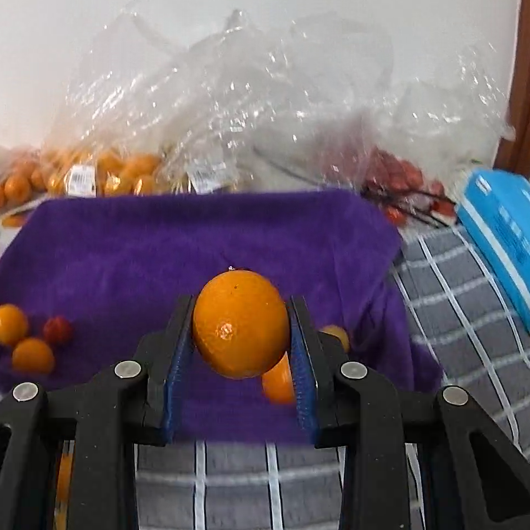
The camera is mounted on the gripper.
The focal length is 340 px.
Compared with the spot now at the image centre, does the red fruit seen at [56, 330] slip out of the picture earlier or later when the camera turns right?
earlier
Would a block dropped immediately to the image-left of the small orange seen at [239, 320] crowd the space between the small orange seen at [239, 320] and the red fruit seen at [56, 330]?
yes
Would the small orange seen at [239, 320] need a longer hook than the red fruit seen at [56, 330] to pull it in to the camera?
no
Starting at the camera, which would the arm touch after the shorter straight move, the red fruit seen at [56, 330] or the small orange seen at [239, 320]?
the small orange
